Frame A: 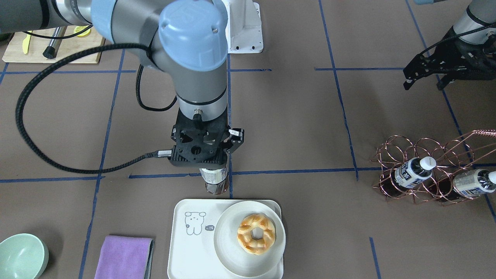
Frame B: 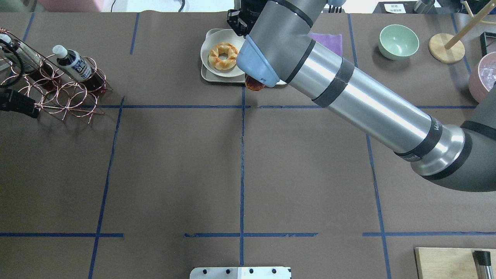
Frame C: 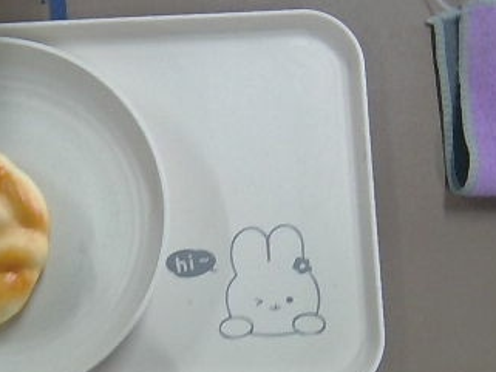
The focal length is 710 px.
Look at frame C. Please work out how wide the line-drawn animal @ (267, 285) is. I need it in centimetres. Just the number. 5
